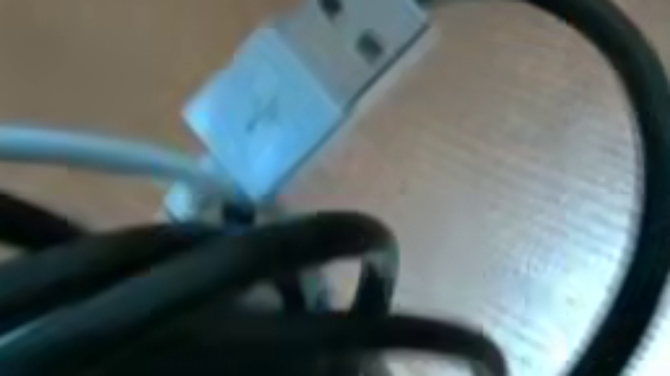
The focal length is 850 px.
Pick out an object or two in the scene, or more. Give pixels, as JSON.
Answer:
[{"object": "white USB plug", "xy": [310, 79]}, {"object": "black cable", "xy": [653, 203]}]

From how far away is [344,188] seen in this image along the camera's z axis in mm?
306

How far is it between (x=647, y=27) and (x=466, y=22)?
59 mm

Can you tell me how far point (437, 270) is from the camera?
0.28 metres

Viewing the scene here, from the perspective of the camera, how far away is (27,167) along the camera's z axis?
437mm

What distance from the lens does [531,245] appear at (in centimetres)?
26.1

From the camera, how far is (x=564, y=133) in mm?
249

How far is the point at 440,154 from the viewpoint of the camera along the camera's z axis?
27.8cm

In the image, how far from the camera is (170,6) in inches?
13.90

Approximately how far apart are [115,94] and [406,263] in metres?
0.17

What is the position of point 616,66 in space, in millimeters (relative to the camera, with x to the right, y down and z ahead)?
(81, -35, 236)

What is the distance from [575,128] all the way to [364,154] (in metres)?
0.08

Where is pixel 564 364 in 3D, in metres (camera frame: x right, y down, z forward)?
(0.072, 0.055, 0.260)

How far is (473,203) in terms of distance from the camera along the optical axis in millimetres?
272
